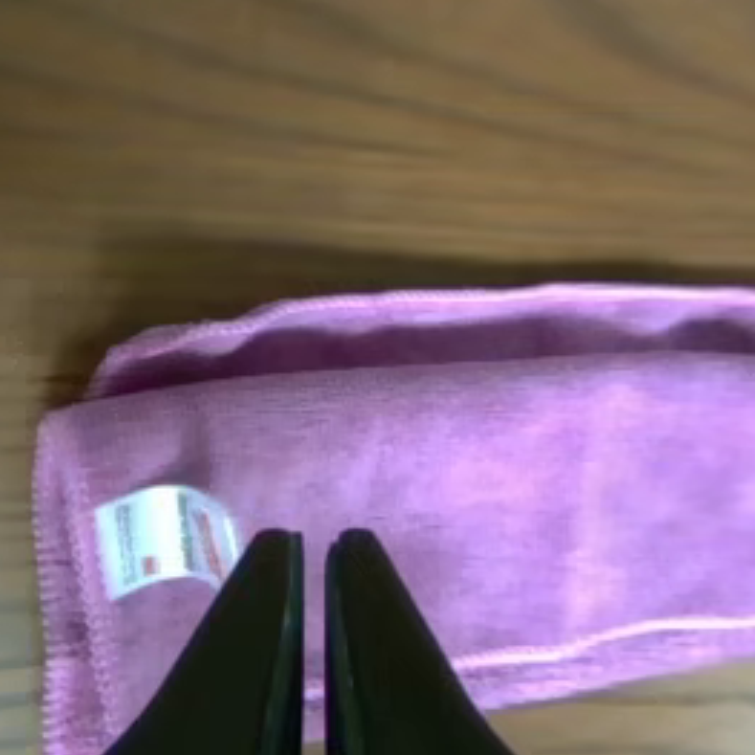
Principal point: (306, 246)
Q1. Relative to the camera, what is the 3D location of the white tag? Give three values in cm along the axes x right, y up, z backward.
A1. (-3.0, -5.9, -19.6)

